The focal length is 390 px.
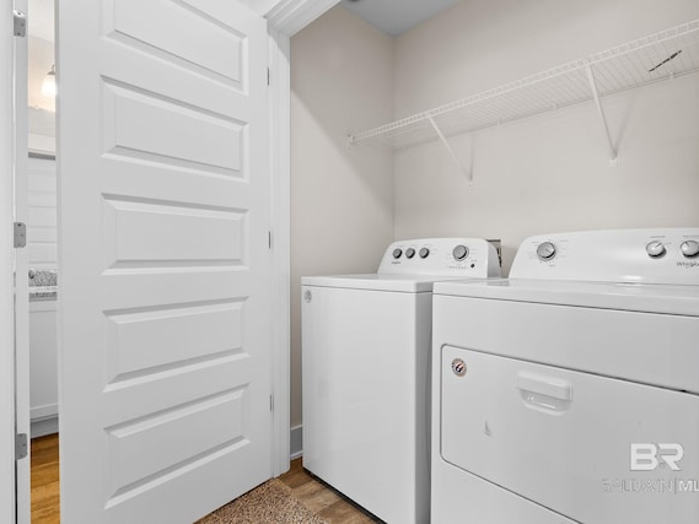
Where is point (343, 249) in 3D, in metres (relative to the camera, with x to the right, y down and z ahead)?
(-0.03, -0.07, 2.14)

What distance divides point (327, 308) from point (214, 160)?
75 centimetres

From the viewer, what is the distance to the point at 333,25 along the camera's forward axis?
2105 millimetres

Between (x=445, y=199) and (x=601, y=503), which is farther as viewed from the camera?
(x=445, y=199)

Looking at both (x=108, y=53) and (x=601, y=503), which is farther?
(x=108, y=53)

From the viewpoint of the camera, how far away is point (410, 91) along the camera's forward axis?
7.64 ft

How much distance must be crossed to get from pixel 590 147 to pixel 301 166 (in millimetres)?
1299

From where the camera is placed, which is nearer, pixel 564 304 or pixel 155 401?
pixel 564 304

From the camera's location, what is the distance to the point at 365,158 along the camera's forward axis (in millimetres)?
2260

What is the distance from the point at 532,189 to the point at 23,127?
6.22ft

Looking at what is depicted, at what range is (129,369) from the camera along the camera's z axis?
51.2 inches

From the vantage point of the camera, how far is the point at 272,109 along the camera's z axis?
1.77 meters

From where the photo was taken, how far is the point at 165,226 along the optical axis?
139 cm

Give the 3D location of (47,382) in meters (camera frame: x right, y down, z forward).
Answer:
(-1.58, 0.63, 2.07)

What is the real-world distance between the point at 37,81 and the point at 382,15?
1.99 meters

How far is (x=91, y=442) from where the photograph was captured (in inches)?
48.1

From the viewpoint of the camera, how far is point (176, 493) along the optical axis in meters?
1.42

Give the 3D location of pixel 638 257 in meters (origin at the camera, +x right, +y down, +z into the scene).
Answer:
(0.97, -0.02, 1.28)

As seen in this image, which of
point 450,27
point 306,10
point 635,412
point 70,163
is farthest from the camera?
point 450,27

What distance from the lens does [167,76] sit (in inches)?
54.9

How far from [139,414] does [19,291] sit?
0.53m

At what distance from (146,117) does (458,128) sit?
147cm

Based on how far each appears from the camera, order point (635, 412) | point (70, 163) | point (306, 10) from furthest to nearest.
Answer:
1. point (306, 10)
2. point (70, 163)
3. point (635, 412)
